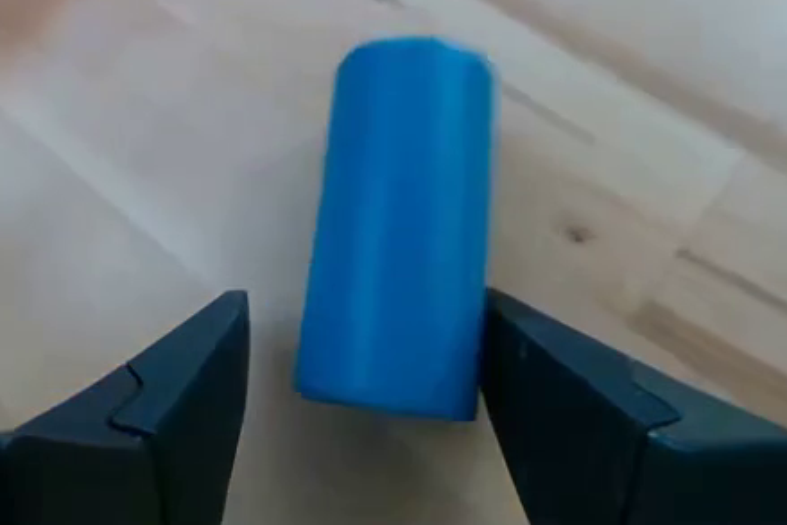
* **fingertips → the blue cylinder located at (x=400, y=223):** 0.8 inches.
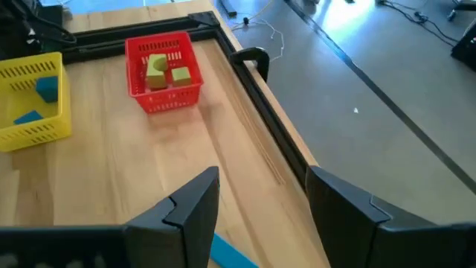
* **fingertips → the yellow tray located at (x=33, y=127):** 14.5 inches.
